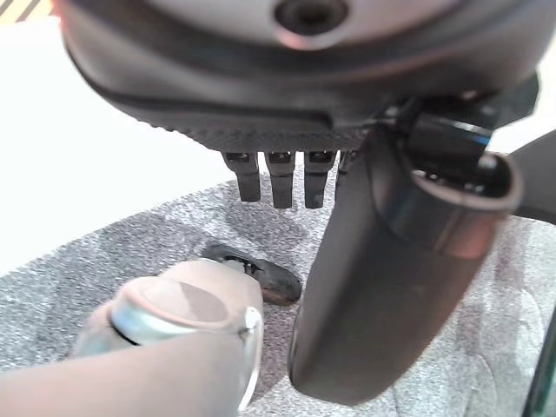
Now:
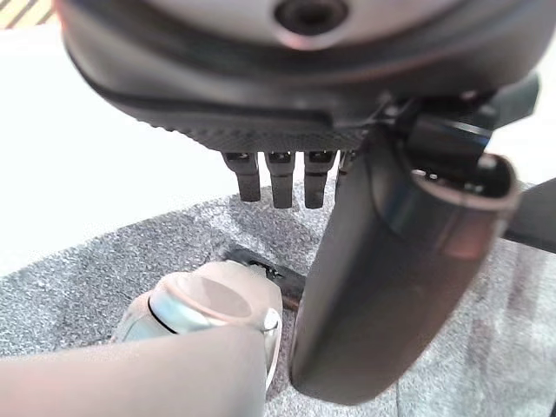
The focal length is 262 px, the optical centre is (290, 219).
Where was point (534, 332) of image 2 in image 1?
[524, 302]
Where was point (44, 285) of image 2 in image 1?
[13, 300]
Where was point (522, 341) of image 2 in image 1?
[512, 312]
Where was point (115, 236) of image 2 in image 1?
[83, 243]
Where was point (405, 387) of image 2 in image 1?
hidden
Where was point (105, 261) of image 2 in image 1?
[74, 269]
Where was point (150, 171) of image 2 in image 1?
[114, 172]
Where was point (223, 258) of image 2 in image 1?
[199, 256]
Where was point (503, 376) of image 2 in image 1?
[496, 348]
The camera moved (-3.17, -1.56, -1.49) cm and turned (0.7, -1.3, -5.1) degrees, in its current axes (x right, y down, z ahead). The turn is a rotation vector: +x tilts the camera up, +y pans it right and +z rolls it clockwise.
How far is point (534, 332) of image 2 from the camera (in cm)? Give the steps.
Match in image 1: (524, 302)
Lens distortion: small
Without the rotation = (524, 302) rotated by (-0.7, 1.3, 5.1) degrees = (527, 329)
Shift in x = 527 − 534 = -7 px, too small to triangulate
Depth by eye ≈ 58.6 cm
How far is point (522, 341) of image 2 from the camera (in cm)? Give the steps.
Match in image 1: (512, 312)
Lens distortion: small
Without the rotation = (512, 312) rotated by (-0.7, 1.3, 5.1) degrees = (514, 338)
Shift in x = 514 − 522 = -8 px, too small to triangulate
Depth by eye ≈ 57.8 cm
